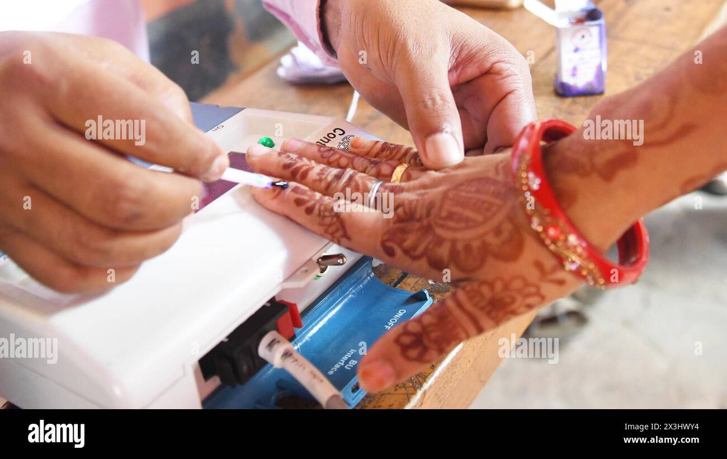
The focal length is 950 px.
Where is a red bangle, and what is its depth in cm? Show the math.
Position in the image: (559, 221)
Endpoints: (515, 141), (620, 284)
Size in the image = sqrt((620 - 515)^2 + (284 - 141)^2) = 177 px
Physical size: about 6.8 cm
Distance = focal length * physical size / size in the image = 950 * 6.8 / 177 = 36.5 cm
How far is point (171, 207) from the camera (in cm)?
34.8
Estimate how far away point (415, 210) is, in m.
0.412
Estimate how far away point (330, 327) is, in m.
0.428
